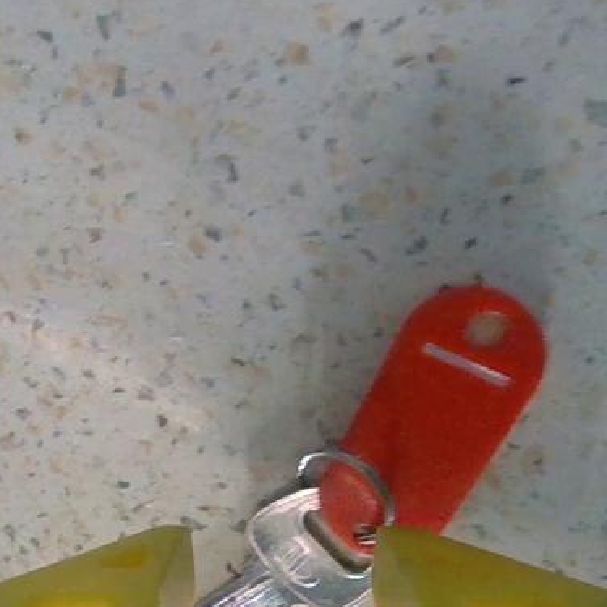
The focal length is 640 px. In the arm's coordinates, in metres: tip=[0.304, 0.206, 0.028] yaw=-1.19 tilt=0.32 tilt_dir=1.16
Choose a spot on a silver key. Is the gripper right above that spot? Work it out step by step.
Silver key: at (295, 562)
Spot straight below the gripper: (302, 501)
Error right in the picture ≈ -0.002 m
Error up in the picture ≈ -0.013 m
Picture right, in the arm's axes = (cos(yaw), sin(yaw)) = (cos(-1.19), sin(-1.19)) = (0.372, -0.928)
Picture up, in the arm's axes = (-sin(yaw), cos(yaw)) = (0.928, 0.372)
Move = error right × picture right + error up × picture up = -0.002 × (0.372, -0.928) + (-0.013) × (0.928, 0.372) = (-0.013, -0.003) m
Goal = tip + move = (0.304, 0.206) + (-0.013, -0.003) = (0.291, 0.203) m
Length of the move = √((-0.013)² + (-0.003)²) = 0.013 m
Lined up (within 0.02 m)? 0.013 < 0.02, so yes
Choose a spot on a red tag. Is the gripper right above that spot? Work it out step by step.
Red tag: at (441, 402)
Spot straight below the gripper: (302, 501)
Error right in the picture ≈ 0.022 m
Error up in the picture ≈ 0.022 m
Picture right, in the arm's axes = (cos(yaw), sin(yaw)) = (cos(-1.19), sin(-1.19)) = (0.372, -0.928)
Picture up, in the arm's axes = (-sin(yaw), cos(yaw)) = (0.928, 0.372)
Move = error right × picture right + error up × picture up = 0.022 × (0.372, -0.928) + 0.022 × (0.928, 0.372) = (0.029, -0.012) m
Goal = tip + move = (0.304, 0.206) + (0.029, -0.012) = (0.333, 0.194) m
Length of the move = √(0.029² + (-0.012)²) = 0.031 m
Lined up (within 0.02 m)? 0.031 ≥ 0.02, so no
